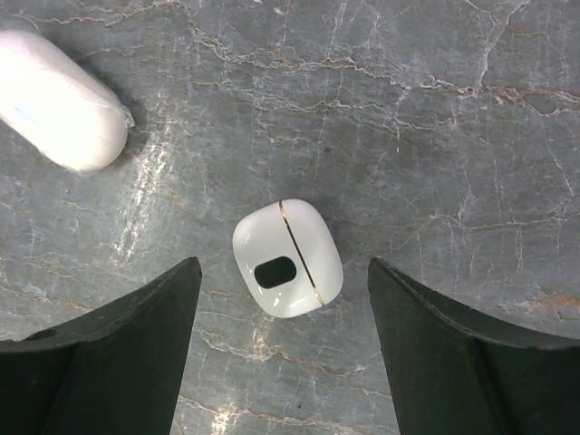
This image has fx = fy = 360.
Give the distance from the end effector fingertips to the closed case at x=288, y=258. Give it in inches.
around 0.3 inches

